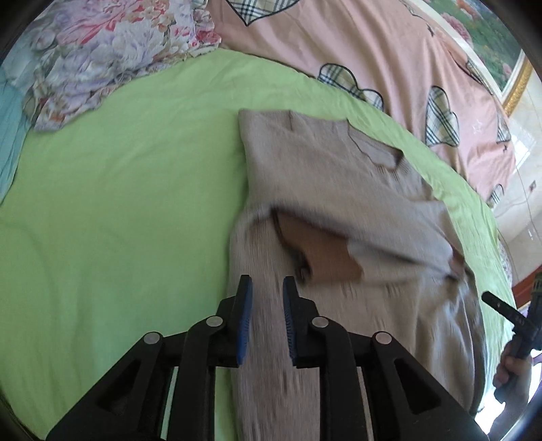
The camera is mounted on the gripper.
### What is the depth value of point (349, 213)? Use m. Digits only.
0.190

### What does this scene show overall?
A grey-brown garment is spread out, partly folded over itself, on a bed with a light green sheet. Pillows or cushions with patterned covers lie along the far side of the bed. Black robotic parts reach into the view from the bottom and the right edge.

### Checking: how far is point (196, 380) from my camera right now? Use m. Digits only.
0.047

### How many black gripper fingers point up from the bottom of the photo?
Two

### For this photo, is point (395, 111) or the sweater @ (339, 190) closer to the camera?
sweater @ (339, 190)

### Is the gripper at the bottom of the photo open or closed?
It is open, with a gap between its two black fingers.

### What's the range from the camera to point (378, 338)? Use m. Digits only.
0.065

